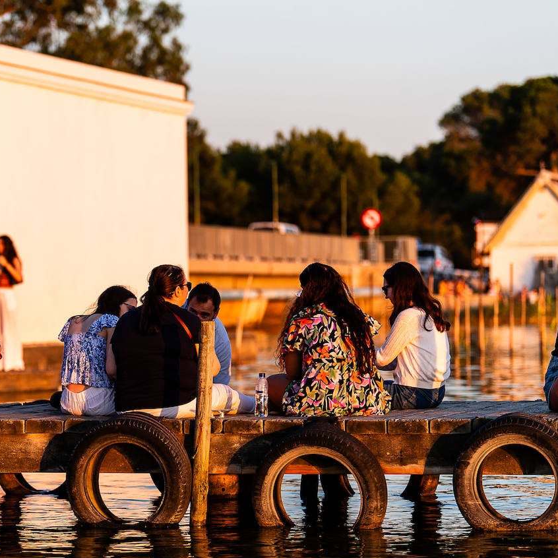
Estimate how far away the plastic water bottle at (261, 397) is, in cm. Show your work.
Endpoints: (261, 372), (261, 417)
Actual span ≈ 32.8 cm
Span in the image = 417 − 372 = 45 px
Focal length ≈ 1580 px
Depth = focal length × actual span / span in the image = 1580 × 32.8 / 45 = 1151.6 cm
